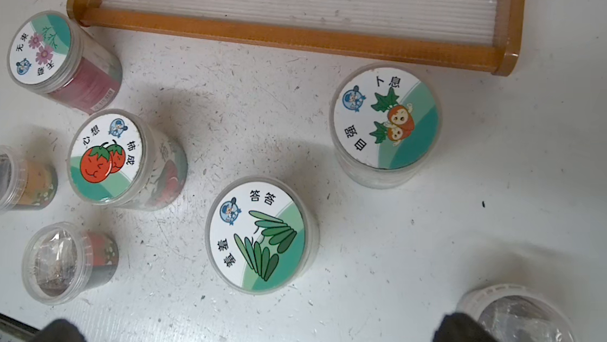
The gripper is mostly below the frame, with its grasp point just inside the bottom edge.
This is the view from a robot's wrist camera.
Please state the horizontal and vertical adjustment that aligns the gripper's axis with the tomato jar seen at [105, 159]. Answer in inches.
It's 5.3 in left and 3.1 in down.

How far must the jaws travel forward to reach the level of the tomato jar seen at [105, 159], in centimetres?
Still 22.3 cm.

